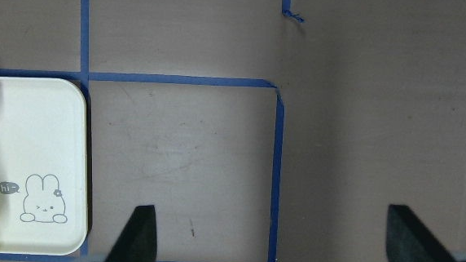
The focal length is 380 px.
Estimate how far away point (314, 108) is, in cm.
46.5
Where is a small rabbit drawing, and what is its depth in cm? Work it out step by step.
Location: (43, 203)
Opposite edges: (43, 222), (45, 176)
Size in the image = √((45 - 43)² + (222 - 176)²) = 46 px
True size ≈ 6.1 cm
Depth = focal length × true size / size in the image = 380 × 6.1 / 46 = 50.4 cm
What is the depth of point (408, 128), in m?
0.468
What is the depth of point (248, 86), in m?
0.462
